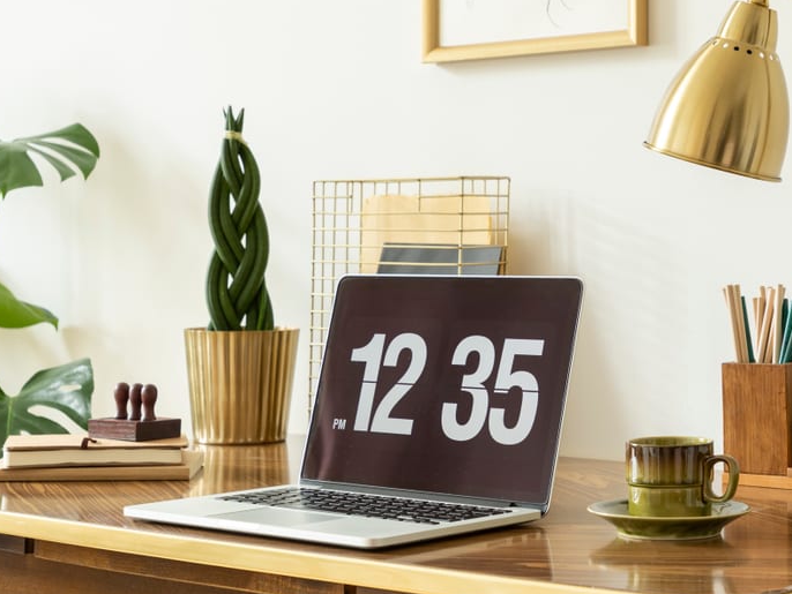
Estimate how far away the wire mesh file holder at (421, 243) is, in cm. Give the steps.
Opposite edges: (313, 182), (311, 406)
True size: about 23.5 cm
Apparent size = sqrt((313 - 311)^2 + (406 - 182)^2) = 224 px
Focal length: about 2630 px
Depth = focal length * true size / apparent size = 2630 * 23.5 / 224 = 275.9 cm
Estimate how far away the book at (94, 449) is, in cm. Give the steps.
Opposite edges: (3, 451), (187, 451)
True size: about 17.2 cm
Apparent size = 187 - 3 = 184 px
Depth = focal length * true size / apparent size = 2630 * 17.2 / 184 = 245.8 cm
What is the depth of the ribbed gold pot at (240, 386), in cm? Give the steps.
Opposite edges: (240, 329), (240, 445)
True size: about 11.9 cm
Apparent size = 445 - 329 = 116 px
Depth = focal length * true size / apparent size = 2630 * 11.9 / 116 = 269.8 cm
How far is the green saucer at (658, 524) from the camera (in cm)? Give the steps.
Opposite edges: (587, 509), (750, 509)
True size: about 13.0 cm
Apparent size = 750 - 587 = 163 px
Depth = focal length * true size / apparent size = 2630 * 13.0 / 163 = 209.8 cm
